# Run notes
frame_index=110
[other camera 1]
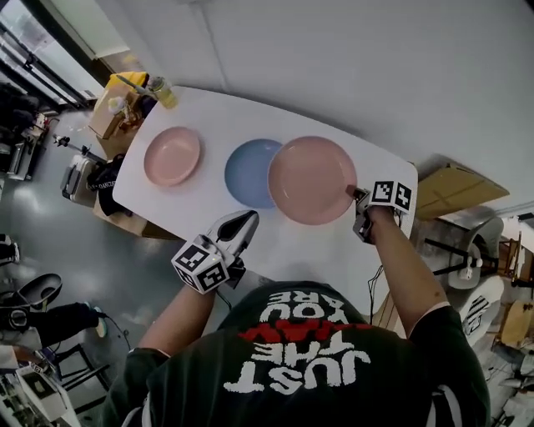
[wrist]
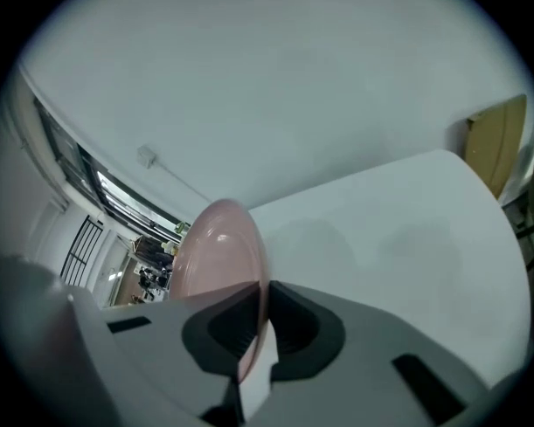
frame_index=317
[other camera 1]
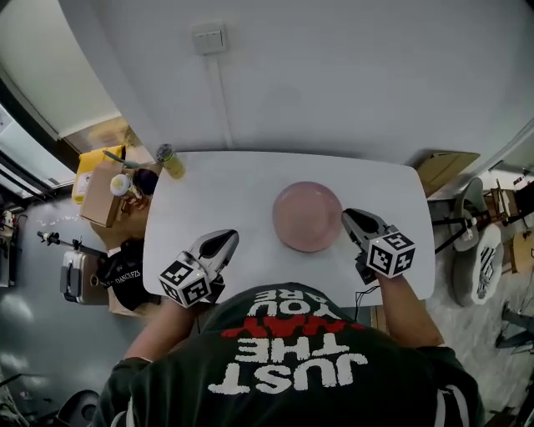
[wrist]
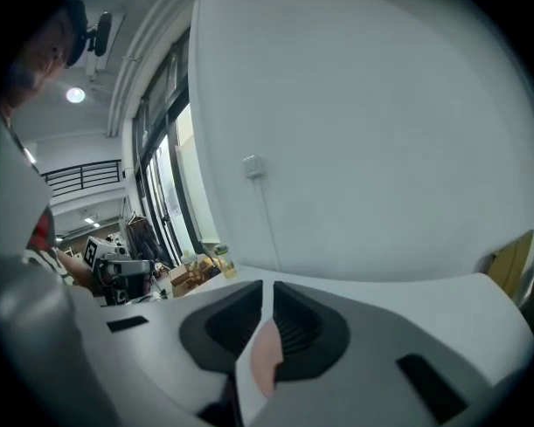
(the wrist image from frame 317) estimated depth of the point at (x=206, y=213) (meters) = 1.373
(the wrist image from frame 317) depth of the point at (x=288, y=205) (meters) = 0.554
